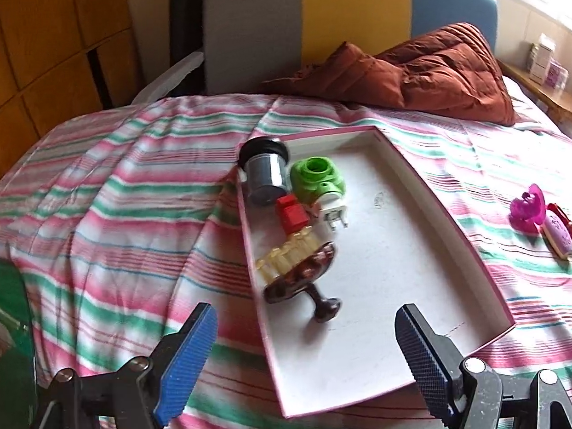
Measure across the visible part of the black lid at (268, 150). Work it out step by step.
Real size ≈ 5.2 cm
Edges: (238, 154), (287, 148)
Size in the image = √((287 - 238)² + (154 - 148)²) = 49 px
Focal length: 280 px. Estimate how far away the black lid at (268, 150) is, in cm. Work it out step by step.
Distance = focal length · real size / size in the image = 280 · 5.2 / 49 = 29.7 cm
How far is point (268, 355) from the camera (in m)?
0.168
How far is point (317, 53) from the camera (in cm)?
85.6
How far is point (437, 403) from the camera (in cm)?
6.5
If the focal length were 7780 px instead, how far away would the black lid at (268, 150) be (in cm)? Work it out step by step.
Distance = focal length · real size / size in the image = 7780 · 5.2 / 49 = 825.6 cm
